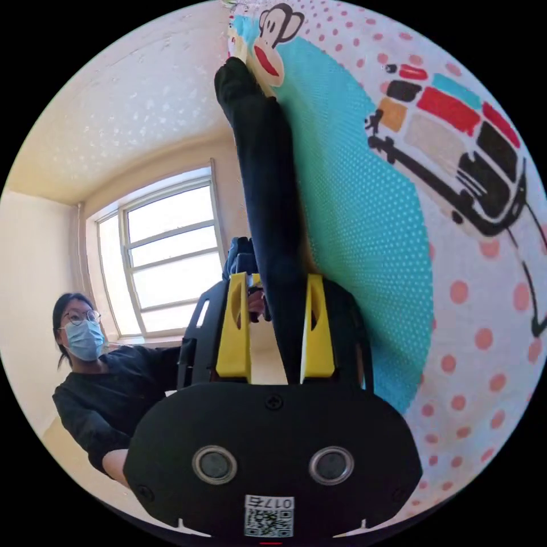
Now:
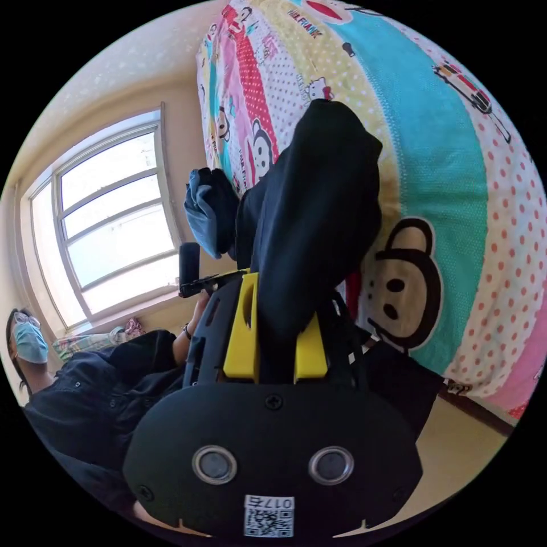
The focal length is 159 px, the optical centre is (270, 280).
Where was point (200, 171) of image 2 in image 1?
[240, 240]
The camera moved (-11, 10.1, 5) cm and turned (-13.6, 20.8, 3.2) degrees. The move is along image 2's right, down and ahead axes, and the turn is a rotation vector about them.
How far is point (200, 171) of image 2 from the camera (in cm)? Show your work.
Same point in image 1: (240, 240)
Lens distortion: too large to triangulate
Depth ~ 49.0 cm
